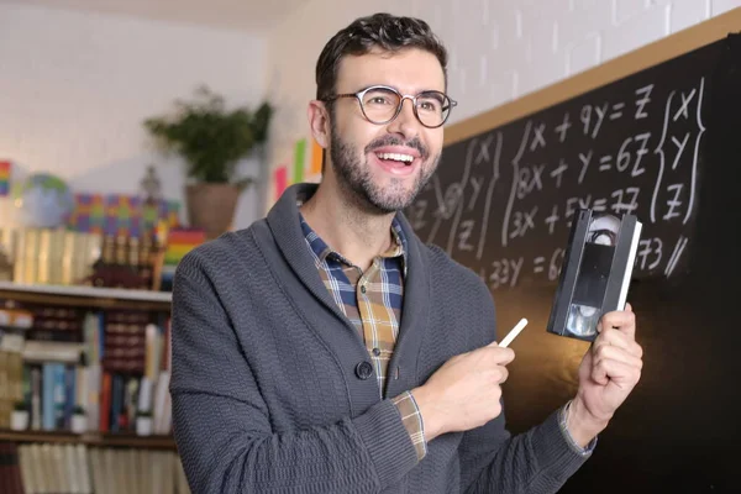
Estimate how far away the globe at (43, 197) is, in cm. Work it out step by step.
Opposite edges: (46, 172), (46, 228)
Real span ≈ 25.8 cm
Span in pixels = 228 - 172 = 56 px
Focal length ≈ 980 px
Depth = focal length × real span / span in pixels = 980 × 25.8 / 56 = 451.5 cm
